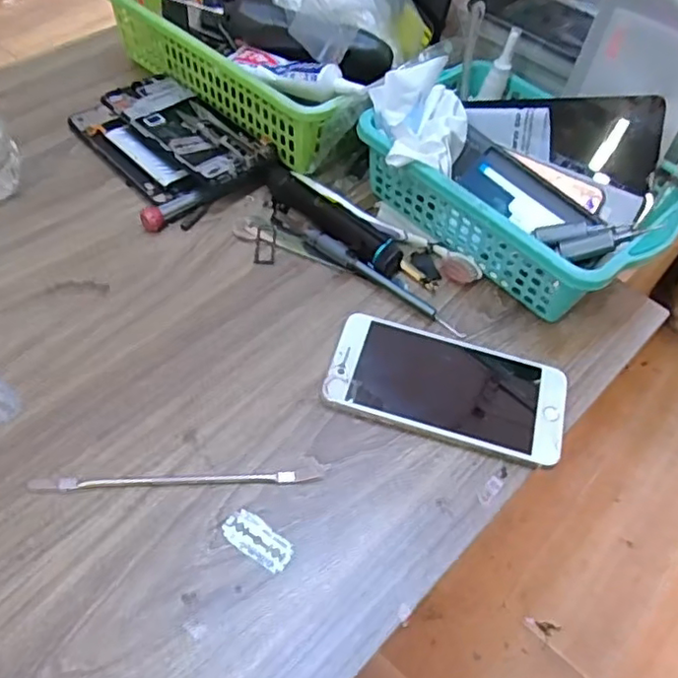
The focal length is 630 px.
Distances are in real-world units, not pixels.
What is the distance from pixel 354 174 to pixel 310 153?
0.168 ft

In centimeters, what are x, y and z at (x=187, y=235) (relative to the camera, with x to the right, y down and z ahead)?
(-11.7, -8.0, 48.8)

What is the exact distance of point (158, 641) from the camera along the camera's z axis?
0.322 m

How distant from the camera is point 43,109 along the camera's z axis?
557mm

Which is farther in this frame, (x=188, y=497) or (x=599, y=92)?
(x=599, y=92)

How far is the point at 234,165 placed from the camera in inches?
19.66

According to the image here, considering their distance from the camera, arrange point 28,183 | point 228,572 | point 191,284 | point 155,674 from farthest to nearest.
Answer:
point 28,183
point 191,284
point 228,572
point 155,674

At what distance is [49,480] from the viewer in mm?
365

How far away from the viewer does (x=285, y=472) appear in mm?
380

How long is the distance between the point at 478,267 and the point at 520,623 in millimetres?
795

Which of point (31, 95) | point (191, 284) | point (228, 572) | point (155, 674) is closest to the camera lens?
point (155, 674)

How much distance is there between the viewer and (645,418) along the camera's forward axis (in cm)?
128.2

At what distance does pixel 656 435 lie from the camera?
1.268m

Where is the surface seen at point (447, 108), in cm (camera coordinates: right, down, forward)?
(8.4, -17.8, 48.6)

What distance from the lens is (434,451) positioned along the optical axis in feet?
1.294

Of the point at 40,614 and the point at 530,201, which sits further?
the point at 530,201

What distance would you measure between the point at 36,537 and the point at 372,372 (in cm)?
21.9

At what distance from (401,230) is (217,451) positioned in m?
0.225

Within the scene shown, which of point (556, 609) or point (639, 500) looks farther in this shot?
point (639, 500)

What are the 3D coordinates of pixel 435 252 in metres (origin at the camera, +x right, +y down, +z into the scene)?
(0.075, -0.067, 0.492)

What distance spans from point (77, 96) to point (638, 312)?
20.32 inches

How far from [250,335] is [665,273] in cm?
123.9

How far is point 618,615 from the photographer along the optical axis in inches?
41.82
